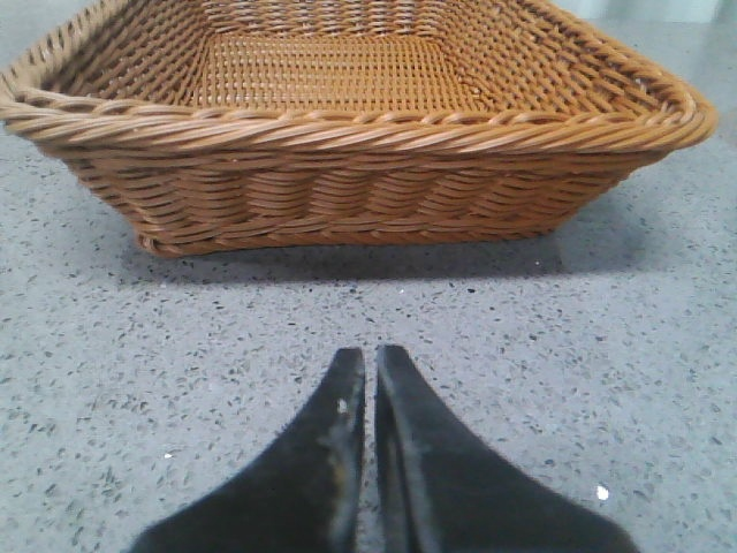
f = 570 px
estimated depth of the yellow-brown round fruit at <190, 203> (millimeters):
Can't see any yellow-brown round fruit
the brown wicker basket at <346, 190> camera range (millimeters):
191
